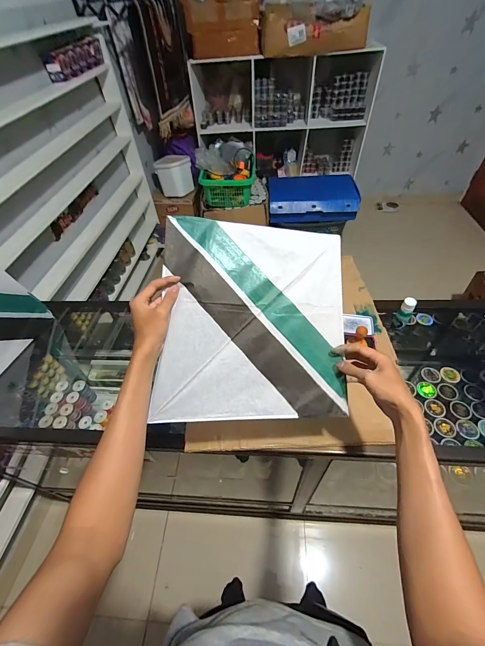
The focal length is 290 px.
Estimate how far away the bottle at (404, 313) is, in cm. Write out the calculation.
Opposite edges: (414, 298), (396, 328)
True size: about 9.2 cm
Size in pixels = sqrt((414 - 396)^2 + (328 - 298)^2) = 35 px
Distance from the camera = focal length * true size / size in pixels = 290 * 9.2 / 35 = 76.2 cm
